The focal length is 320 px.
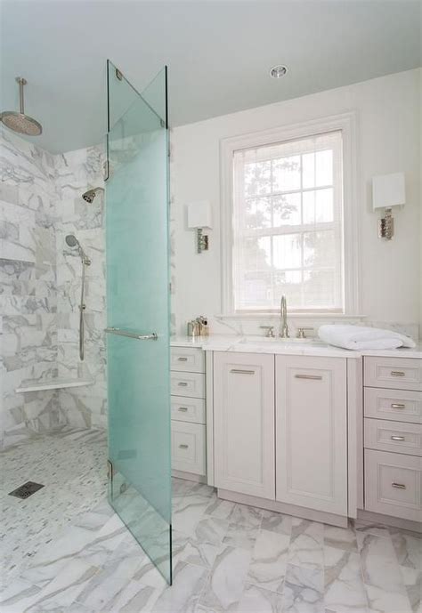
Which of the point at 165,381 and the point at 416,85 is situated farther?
the point at 416,85

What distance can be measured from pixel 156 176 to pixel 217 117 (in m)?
1.49

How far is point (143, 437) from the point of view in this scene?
62.4 inches

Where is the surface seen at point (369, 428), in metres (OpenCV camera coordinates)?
(0.84, 0.64, 1.67)

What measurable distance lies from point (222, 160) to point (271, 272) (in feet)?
3.22

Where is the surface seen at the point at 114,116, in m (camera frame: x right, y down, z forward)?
(-0.54, -1.06, 1.75)

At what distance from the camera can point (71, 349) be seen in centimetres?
317

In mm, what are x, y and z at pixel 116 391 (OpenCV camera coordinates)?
(-560, 504, 1865)

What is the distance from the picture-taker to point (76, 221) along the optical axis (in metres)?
3.14

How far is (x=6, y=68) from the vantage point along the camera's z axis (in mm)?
2035

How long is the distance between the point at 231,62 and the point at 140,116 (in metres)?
0.88

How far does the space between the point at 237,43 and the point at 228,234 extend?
3.82 feet

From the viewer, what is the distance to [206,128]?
8.44ft

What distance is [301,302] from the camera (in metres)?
2.34

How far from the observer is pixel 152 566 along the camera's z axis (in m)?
1.42

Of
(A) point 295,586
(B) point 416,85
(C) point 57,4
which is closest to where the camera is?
(A) point 295,586

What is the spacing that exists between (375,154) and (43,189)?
2.90 meters

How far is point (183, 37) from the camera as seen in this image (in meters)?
1.78

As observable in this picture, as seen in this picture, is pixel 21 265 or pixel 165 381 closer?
pixel 165 381

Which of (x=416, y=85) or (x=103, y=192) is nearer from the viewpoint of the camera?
(x=416, y=85)

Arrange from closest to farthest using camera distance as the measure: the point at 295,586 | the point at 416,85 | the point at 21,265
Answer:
the point at 295,586, the point at 416,85, the point at 21,265

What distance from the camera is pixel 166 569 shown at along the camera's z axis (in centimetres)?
134

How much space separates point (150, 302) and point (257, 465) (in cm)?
113
